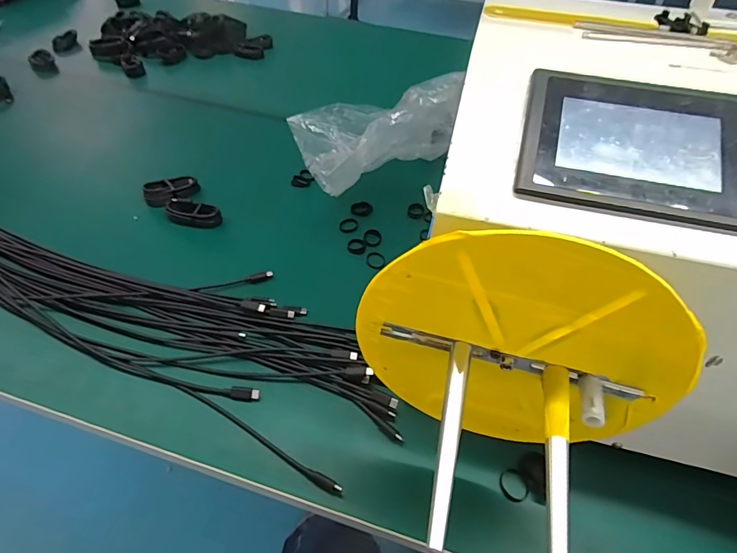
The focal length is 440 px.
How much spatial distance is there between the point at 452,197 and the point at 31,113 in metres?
0.86

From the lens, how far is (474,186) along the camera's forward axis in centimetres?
28.4

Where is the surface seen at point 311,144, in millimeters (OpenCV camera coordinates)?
(-96, -222, 740)

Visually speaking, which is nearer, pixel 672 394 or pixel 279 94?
pixel 672 394

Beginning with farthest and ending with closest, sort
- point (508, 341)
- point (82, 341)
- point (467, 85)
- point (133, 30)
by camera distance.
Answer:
point (133, 30), point (82, 341), point (467, 85), point (508, 341)

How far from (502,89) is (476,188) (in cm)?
8.1

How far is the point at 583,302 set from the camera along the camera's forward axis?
0.24 metres

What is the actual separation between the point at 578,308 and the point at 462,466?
21.3cm

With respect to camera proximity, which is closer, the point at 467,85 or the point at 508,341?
the point at 508,341

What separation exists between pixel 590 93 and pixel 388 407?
1.000 ft

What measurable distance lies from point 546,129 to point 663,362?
157mm

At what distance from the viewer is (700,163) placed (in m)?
0.27

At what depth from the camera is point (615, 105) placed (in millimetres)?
289

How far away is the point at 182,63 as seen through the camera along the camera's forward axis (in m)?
0.95

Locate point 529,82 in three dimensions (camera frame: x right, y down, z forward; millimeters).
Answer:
(112, -134, 307)

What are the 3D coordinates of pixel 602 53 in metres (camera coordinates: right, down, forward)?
(0.168, -0.160, 0.316)

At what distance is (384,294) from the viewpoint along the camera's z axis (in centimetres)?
27.3

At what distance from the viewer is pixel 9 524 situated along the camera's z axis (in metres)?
1.17

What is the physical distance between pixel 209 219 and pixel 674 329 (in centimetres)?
53.2

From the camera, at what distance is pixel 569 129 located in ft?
0.94

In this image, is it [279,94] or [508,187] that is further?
[279,94]

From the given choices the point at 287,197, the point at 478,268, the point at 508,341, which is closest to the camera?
the point at 478,268

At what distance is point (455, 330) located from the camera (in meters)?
0.28
